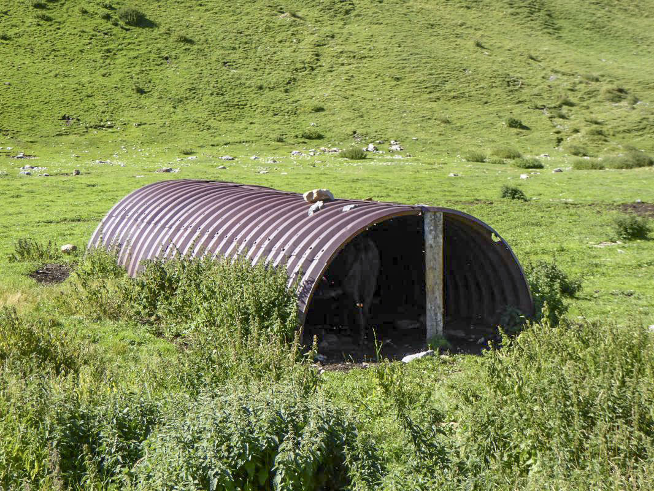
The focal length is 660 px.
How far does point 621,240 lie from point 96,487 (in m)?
17.7

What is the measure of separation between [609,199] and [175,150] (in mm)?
28827

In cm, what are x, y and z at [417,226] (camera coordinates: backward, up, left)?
(-1338, 38, -182)

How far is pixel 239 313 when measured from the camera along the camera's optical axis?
10.1m

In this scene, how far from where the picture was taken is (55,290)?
529 inches

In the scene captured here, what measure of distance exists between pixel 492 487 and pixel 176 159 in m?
37.7

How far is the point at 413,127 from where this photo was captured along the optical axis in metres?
52.8

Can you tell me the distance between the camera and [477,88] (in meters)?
61.9

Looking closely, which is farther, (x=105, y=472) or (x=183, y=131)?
(x=183, y=131)

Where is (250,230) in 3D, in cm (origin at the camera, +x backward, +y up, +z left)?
(-1233, 28, 143)

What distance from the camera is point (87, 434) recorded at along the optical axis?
21.0 feet

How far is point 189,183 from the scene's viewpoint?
17.7 metres

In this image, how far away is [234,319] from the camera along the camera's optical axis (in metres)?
10.2

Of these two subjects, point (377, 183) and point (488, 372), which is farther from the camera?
point (377, 183)

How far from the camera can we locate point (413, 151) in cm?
4616

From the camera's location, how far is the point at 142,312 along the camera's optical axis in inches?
478

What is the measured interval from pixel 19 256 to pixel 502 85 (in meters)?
54.0

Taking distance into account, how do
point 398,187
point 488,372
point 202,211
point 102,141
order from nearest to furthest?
point 488,372
point 202,211
point 398,187
point 102,141

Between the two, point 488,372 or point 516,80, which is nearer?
point 488,372

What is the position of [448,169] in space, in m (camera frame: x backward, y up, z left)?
(-36.44, 4.16, -6.65)

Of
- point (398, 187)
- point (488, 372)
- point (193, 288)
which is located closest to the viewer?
point (488, 372)

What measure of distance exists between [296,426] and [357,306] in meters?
5.67

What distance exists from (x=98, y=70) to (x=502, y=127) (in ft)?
117
